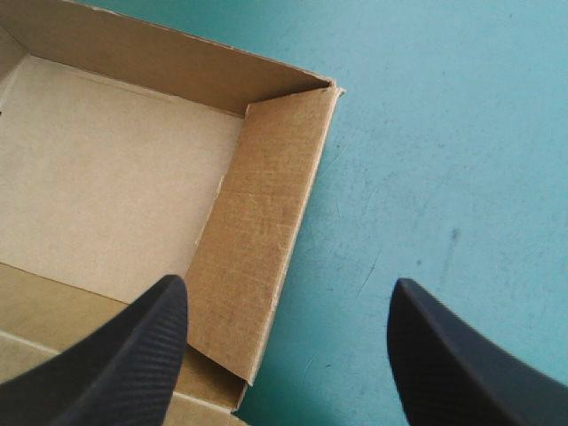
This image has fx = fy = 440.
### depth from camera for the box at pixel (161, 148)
14.3 inches

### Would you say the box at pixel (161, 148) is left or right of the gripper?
Left

